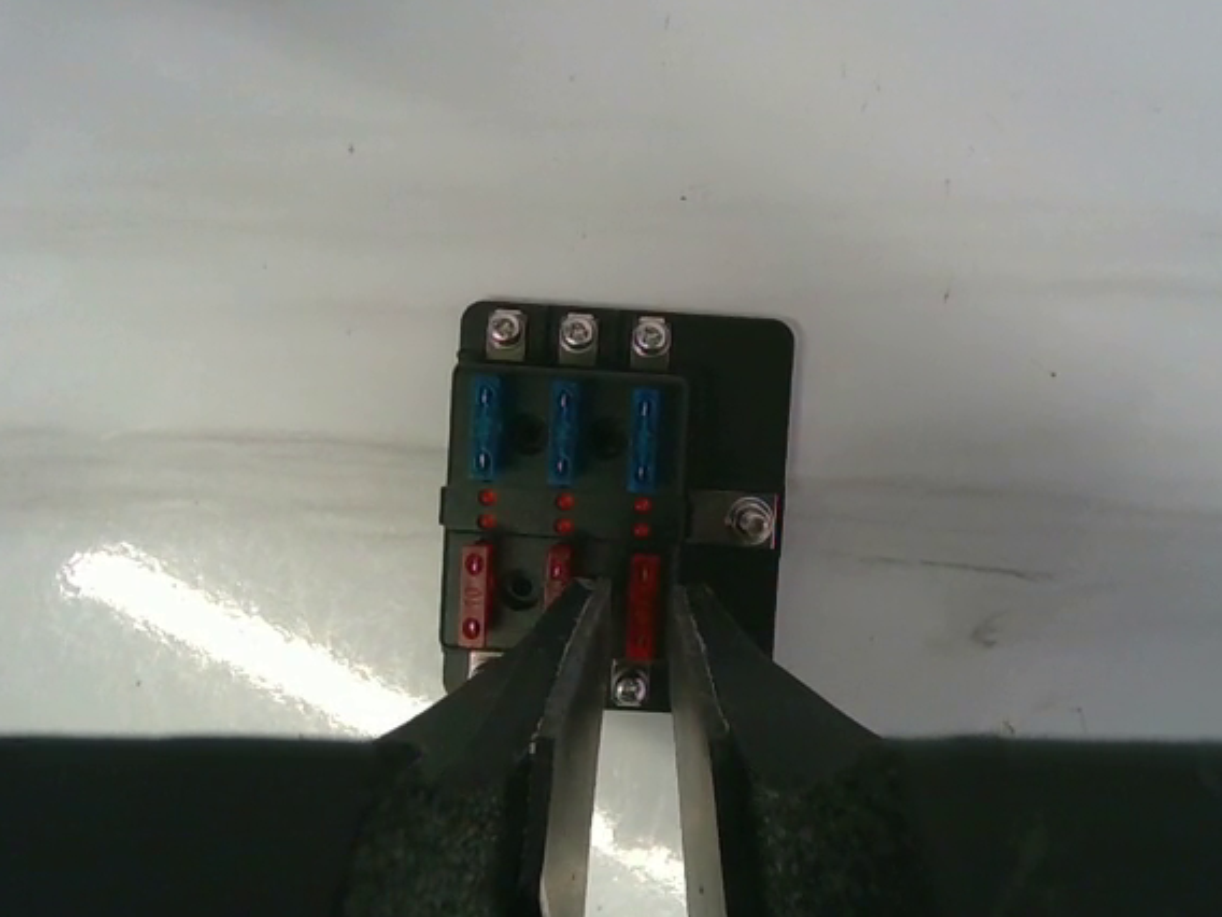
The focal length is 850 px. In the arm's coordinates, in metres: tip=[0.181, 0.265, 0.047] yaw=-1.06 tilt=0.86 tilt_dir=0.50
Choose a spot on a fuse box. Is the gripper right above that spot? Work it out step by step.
Fuse box: at (622, 494)
Spot straight below the gripper: (624, 588)
Gap right in the picture ≈ 0.000 m
Gap up in the picture ≈ 0.018 m
Picture right, in the arm's axes = (cos(yaw), sin(yaw)) = (cos(-1.06), sin(-1.06)) = (0.489, -0.872)
Picture up, in the arm's axes = (-sin(yaw), cos(yaw)) = (0.872, 0.489)
Move = gap right × picture right + gap up × picture up = 0.000 × (0.489, -0.872) + 0.018 × (0.872, 0.489) = (0.016, 0.009) m
Target = tip + move = (0.181, 0.265) + (0.016, 0.009) = (0.197, 0.274) m
Length of the move = √(0.016² + 0.009²) = 0.018 m
Lined up (within 0.02 m)? 0.018 < 0.02, so yes
